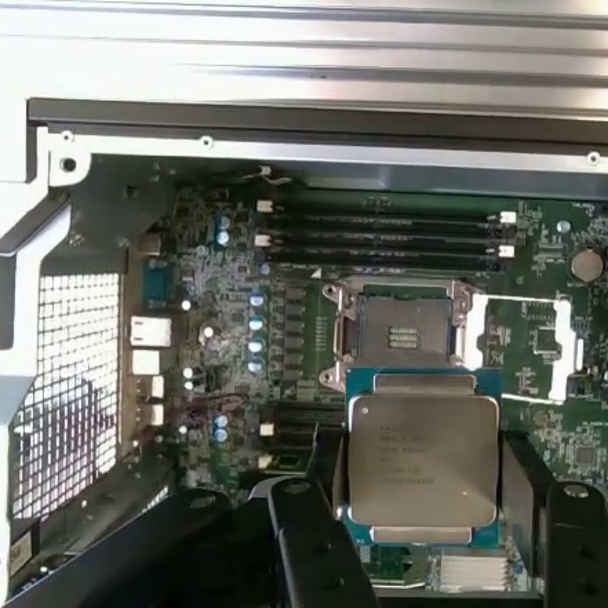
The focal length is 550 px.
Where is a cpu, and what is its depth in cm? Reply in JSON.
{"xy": [425, 461], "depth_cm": 15.6}
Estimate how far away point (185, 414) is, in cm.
34.6
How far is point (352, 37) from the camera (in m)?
0.19
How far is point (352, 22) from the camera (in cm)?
19.1
